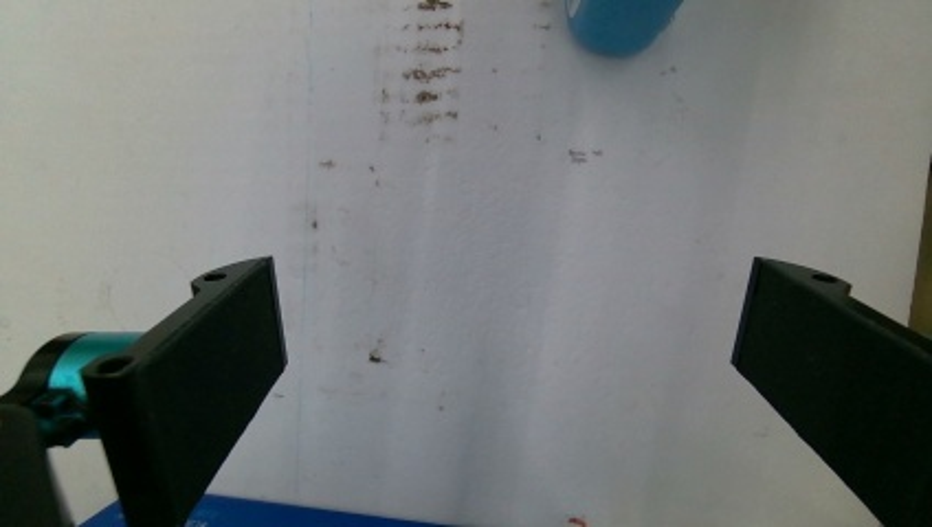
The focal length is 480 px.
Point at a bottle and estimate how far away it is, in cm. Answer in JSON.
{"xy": [618, 25], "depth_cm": 19.8}
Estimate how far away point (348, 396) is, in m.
0.251
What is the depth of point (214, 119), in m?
0.248
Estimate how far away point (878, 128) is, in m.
0.222
